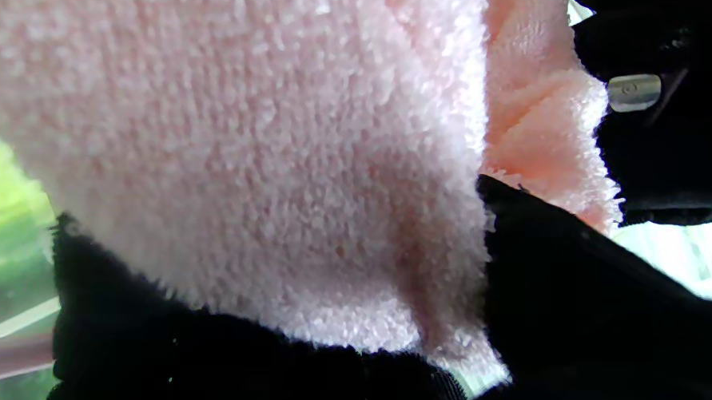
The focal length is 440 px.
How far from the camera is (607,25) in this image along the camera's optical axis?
13.3cm

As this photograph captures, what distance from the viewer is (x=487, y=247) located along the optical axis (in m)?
0.08

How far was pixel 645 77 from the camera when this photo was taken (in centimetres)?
13.3

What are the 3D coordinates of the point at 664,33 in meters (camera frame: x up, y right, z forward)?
(0.048, 0.088, 0.128)

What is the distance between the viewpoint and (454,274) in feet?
0.26

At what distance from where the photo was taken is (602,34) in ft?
0.44

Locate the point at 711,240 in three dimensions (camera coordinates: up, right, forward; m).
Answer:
(-0.071, 0.621, 0.796)

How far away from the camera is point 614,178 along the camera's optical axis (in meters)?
0.14

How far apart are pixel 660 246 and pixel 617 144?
0.77 meters

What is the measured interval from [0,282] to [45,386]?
4.19 inches

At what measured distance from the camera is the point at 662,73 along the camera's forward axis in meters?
0.13

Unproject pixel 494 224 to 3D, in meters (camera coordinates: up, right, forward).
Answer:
(-0.004, 0.024, 0.079)

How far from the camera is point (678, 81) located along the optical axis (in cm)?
13.3

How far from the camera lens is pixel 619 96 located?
134 millimetres
